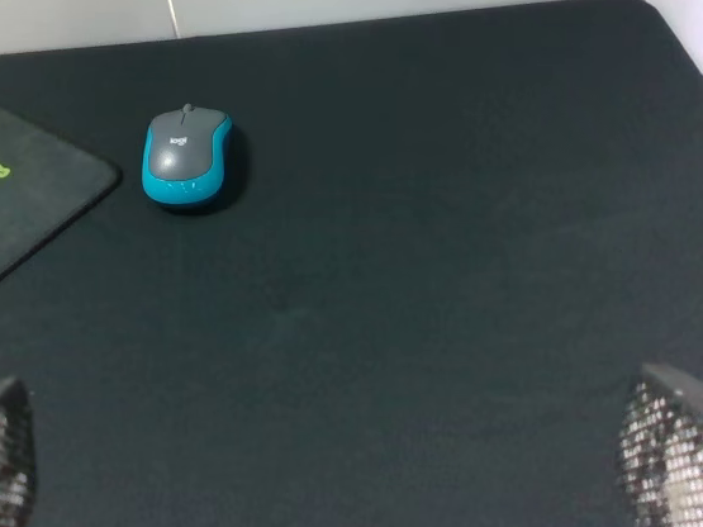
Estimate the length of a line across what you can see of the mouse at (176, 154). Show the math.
Actual size ≈ 5.4 cm
Opposite edges: (145, 150), (224, 161)
Size in pixels = sqrt((224 - 145)^2 + (161 - 150)^2) = 80 px
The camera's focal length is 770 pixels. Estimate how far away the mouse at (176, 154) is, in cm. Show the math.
Distance from the camera = focal length * actual size / size in pixels = 770 * 5.4 / 80 = 52.0 cm
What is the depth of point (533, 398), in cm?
39.5
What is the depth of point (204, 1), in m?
0.629
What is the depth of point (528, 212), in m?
0.484
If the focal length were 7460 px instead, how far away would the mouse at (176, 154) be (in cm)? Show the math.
Distance from the camera = focal length * actual size / size in pixels = 7460 * 5.4 / 80 = 503.6 cm
